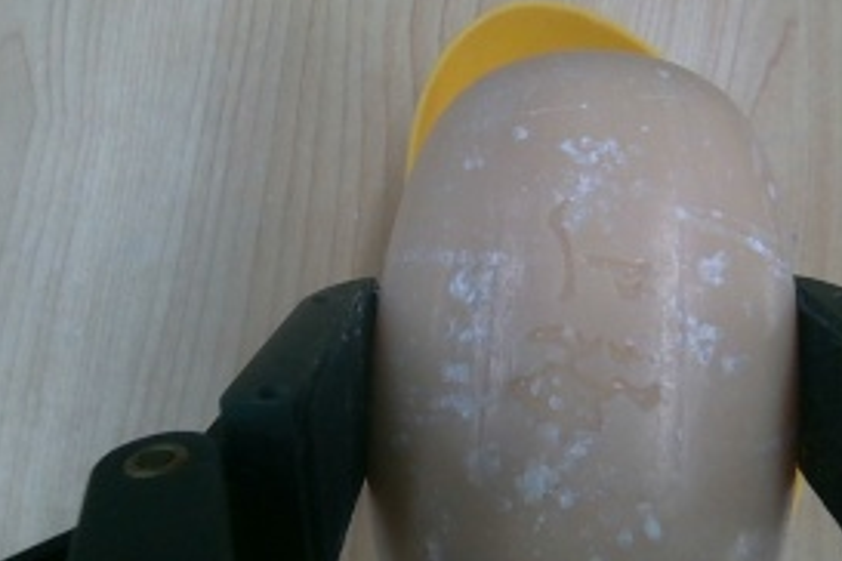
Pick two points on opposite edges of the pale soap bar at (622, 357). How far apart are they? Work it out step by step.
Physical span ≈ 4.7 cm
Opposite edges: (382, 353), (795, 360)
Span in pixels = √((795 - 382)² + (360 - 353)²) = 413 px
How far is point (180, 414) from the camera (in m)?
0.17
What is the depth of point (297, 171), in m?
0.19
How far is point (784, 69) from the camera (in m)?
0.21
